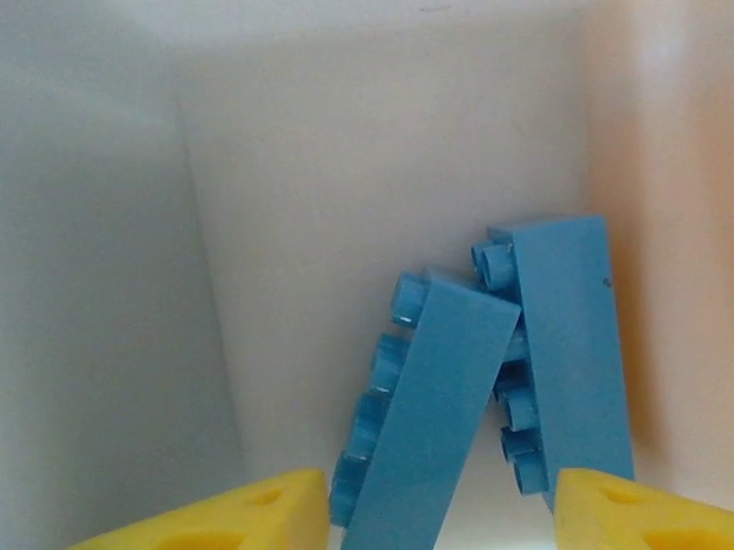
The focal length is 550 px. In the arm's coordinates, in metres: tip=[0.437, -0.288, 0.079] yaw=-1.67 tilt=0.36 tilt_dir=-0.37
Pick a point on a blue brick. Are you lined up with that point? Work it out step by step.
Blue brick: pixel (421, 407)
Where the gripper would land: (431, 453)
Offset right in the image ≈ -0.002 m
Offset up in the image ≈ 0.010 m
Image right, in the arm's axes = (cos(yaw), sin(yaw)) = (cos(-1.67), sin(-1.67)) = (-0.099, -0.995)
Image up, in the arm's axes = (-sin(yaw), cos(yaw)) = (0.995, -0.099)
Move = offset right × image right + offset up × image up = -0.002 × (-0.099, -0.995) + 0.010 × (0.995, -0.099) = (0.010, 0.001) m
Goal = tip + move = (0.437, -0.288) + (0.010, 0.001) = (0.447, -0.287) m
Length of the move = √(0.010² + 0.001²) = 0.010 m
Lined up (within 0.02 m)? 0.010 < 0.02, so yes
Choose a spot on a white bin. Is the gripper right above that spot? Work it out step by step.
White bin: pixel (242, 136)
Where the gripper would land: (431, 453)
Offset right in the image ≈ -0.042 m
Offset up in the image ≈ 0.068 m
Image right, in the arm's axes = (cos(yaw), sin(yaw)) = (cos(-1.67), sin(-1.67)) = (-0.099, -0.995)
Image up, in the arm's axes = (-sin(yaw), cos(yaw)) = (0.995, -0.099)
Move = offset right × image right + offset up × image up = -0.042 × (-0.099, -0.995) + 0.068 × (0.995, -0.099) = (0.072, 0.035) m
Goal = tip + move = (0.437, -0.288) + (0.072, 0.035) = (0.509, -0.253) m
Length of the move = √(0.072² + 0.035²) = 0.080 m
Lined up (within 0.02 m)? 0.080 ≥ 0.02, so no
